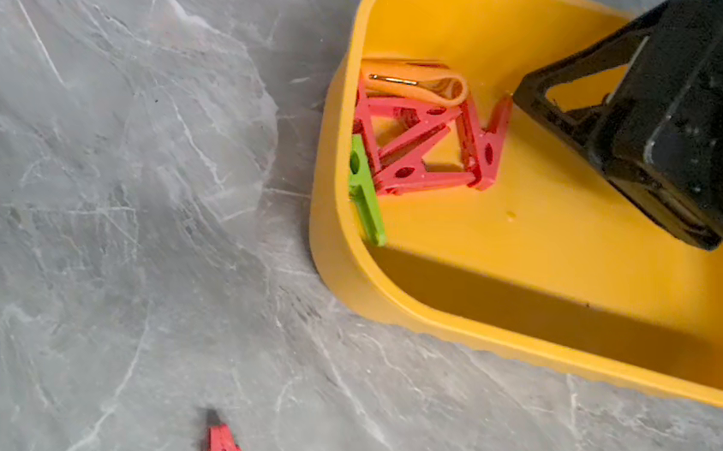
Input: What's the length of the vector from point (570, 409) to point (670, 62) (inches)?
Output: approx 6.8 in
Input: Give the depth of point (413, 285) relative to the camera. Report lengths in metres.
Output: Roughly 0.310 m.
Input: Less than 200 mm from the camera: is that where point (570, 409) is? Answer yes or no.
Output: no
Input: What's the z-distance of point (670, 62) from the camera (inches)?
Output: Approximately 9.0 in.
